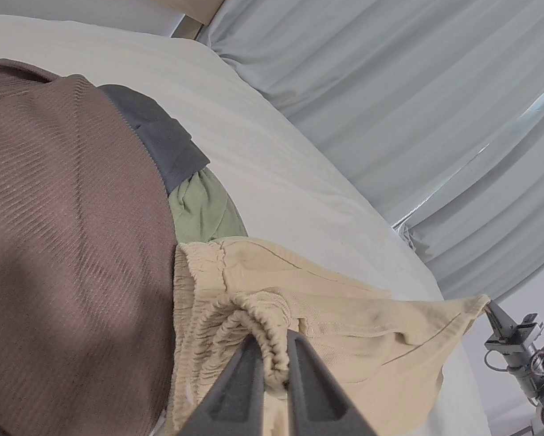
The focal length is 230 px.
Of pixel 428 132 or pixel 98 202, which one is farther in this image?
pixel 428 132

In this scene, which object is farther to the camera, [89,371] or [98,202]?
[98,202]

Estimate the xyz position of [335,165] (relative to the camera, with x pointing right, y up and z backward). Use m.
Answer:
(0.325, 0.269, -1.141)

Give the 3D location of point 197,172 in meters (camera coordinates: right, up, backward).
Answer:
(-0.077, 0.047, -0.226)

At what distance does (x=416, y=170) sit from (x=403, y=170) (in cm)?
7.8

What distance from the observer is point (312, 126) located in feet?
3.441

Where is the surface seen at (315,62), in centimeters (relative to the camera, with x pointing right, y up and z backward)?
(19.2, 67.3, -87.3)

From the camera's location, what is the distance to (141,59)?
13.98 inches

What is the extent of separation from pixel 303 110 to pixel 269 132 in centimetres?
48.7

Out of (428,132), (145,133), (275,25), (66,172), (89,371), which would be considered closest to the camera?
(89,371)

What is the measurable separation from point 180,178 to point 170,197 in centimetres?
2.1

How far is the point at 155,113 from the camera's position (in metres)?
0.212

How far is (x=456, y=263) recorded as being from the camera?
1.349 meters

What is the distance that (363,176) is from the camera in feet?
3.773

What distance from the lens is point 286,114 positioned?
3.384 feet

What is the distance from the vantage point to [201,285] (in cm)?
14.2

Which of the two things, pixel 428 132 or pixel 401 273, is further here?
pixel 428 132

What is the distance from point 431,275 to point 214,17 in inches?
76.34

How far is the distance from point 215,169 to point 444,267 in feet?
5.747

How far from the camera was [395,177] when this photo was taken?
1.123 meters

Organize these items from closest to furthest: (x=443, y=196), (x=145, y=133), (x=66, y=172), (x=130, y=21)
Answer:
(x=66, y=172) → (x=145, y=133) → (x=130, y=21) → (x=443, y=196)

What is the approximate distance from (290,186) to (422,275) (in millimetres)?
1029

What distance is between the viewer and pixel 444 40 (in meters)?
0.707
